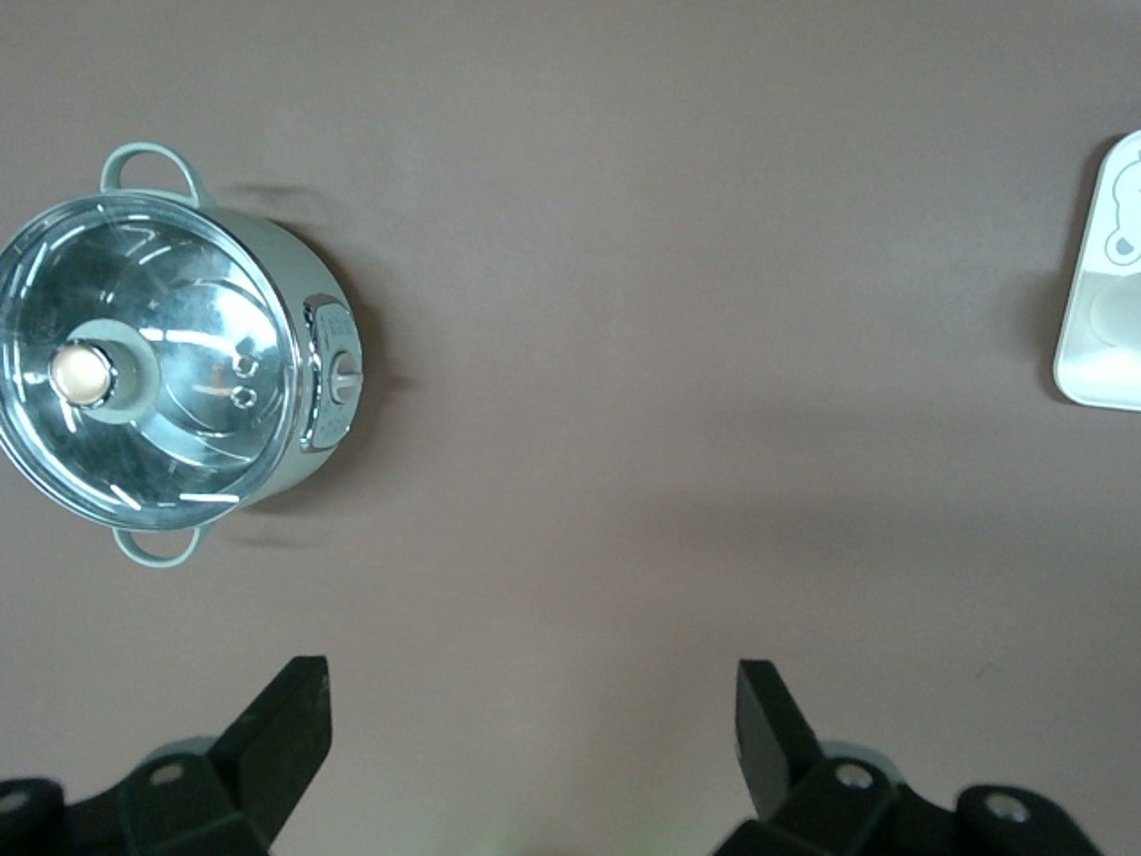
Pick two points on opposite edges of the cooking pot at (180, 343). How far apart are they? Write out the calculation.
Real span ~ 26.1 cm
Edges: (36, 483), (287, 232)
Span in the image = sqrt((287 - 36)**2 + (483 - 232)**2) = 355 px
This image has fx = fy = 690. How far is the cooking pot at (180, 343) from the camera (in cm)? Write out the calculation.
Depth = focal length * real span / span in the image = 690 * 26.1 / 355 = 50.7 cm
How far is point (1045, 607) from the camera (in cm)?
62.0
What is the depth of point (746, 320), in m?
0.59
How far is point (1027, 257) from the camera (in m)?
0.57
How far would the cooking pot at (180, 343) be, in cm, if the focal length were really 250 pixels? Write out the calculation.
Depth = focal length * real span / span in the image = 250 * 26.1 / 355 = 18.4 cm
